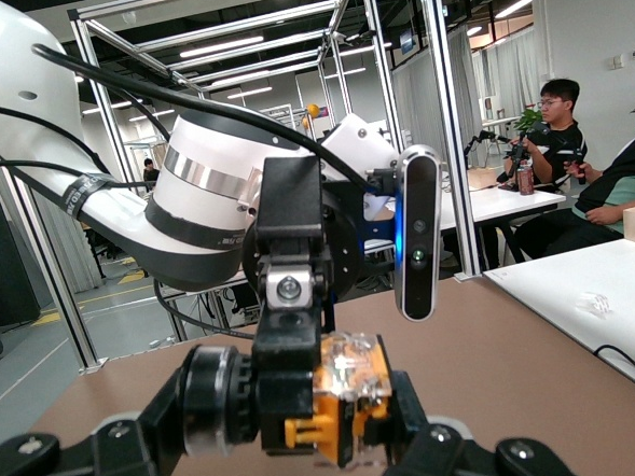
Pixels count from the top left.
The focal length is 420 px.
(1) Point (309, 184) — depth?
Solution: 17.3 centimetres or so.
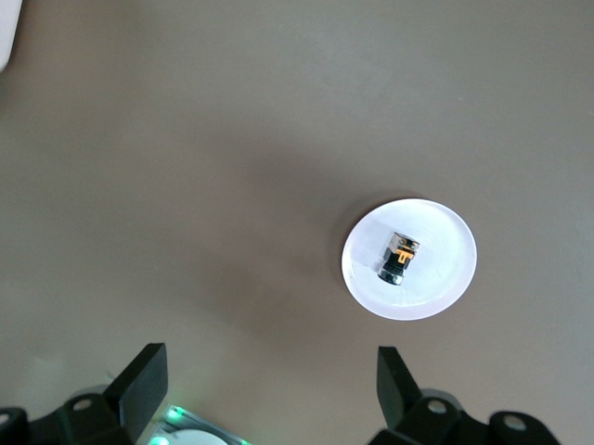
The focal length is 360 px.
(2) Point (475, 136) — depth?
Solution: 46.0 centimetres or so.
